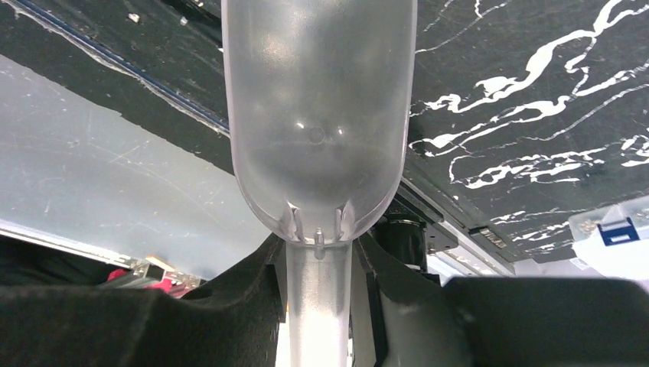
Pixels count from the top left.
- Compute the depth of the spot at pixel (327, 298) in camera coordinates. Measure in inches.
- 4.5 in
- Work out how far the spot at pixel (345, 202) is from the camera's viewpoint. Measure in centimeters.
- 11.0 cm
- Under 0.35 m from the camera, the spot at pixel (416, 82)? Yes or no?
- Yes
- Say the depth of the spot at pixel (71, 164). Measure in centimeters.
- 33.7 cm
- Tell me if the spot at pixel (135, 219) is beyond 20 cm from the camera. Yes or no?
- Yes
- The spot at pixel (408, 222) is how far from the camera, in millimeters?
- 368 mm
